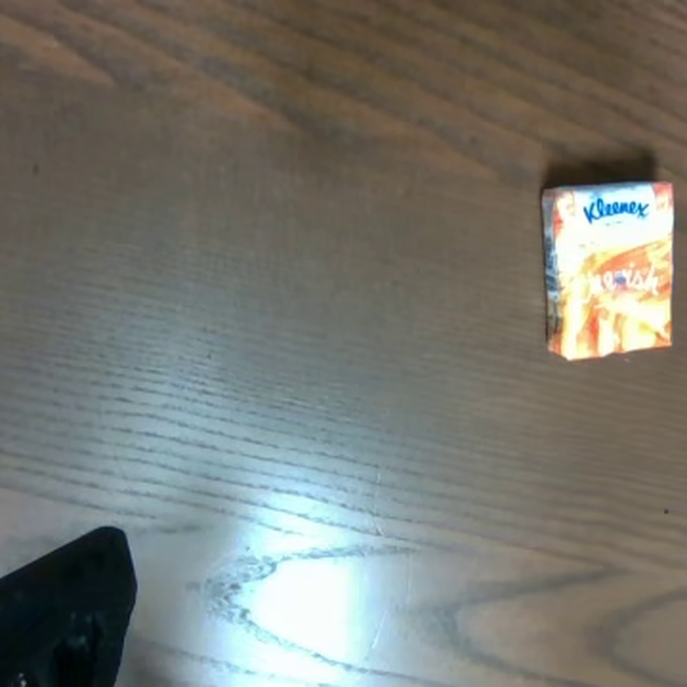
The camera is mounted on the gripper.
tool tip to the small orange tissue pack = 0.202 meters
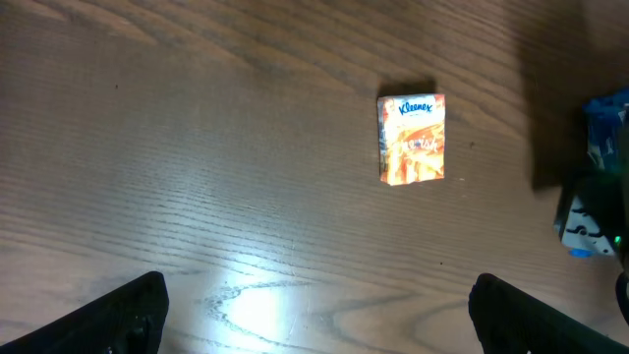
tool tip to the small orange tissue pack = 0.202 meters
